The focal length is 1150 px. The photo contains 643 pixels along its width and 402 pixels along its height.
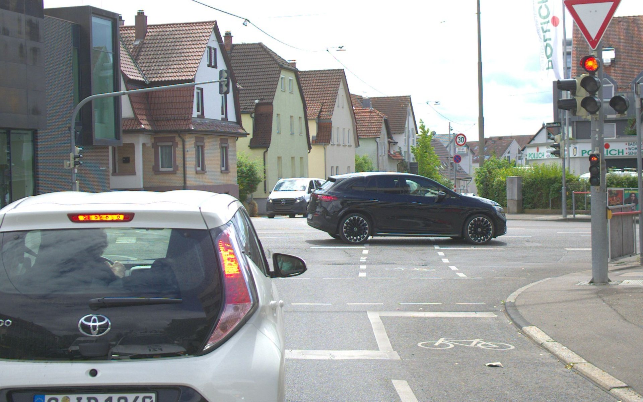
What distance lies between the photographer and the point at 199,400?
477 cm

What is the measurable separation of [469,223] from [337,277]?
371 inches

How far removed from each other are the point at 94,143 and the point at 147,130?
9.01m

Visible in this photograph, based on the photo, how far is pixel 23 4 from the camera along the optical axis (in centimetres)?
4520

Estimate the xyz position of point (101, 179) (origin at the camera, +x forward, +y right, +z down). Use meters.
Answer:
(52.38, -9.95, -0.78)

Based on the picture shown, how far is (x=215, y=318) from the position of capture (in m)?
4.80

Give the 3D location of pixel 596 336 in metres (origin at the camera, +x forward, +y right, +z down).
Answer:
(11.09, 2.68, 1.34)

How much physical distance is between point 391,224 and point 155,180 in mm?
37387

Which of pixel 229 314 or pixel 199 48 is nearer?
pixel 229 314

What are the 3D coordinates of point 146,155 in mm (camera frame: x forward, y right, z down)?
(61194, -9227, -2196)

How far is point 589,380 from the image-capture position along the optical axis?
915cm

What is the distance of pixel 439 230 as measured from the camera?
27.1 metres

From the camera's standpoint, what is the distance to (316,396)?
8347 millimetres

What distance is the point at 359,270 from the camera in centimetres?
1996

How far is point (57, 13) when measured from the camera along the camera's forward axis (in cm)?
5198

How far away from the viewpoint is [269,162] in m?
75.0

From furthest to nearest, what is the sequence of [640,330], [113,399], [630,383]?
[640,330], [630,383], [113,399]

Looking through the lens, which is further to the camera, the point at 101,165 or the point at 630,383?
the point at 101,165

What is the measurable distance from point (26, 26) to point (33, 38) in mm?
939

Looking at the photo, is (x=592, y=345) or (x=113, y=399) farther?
(x=592, y=345)

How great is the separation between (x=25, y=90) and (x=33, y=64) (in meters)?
1.22

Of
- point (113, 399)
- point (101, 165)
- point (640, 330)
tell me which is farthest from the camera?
point (101, 165)

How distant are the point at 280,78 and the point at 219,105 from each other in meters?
12.5
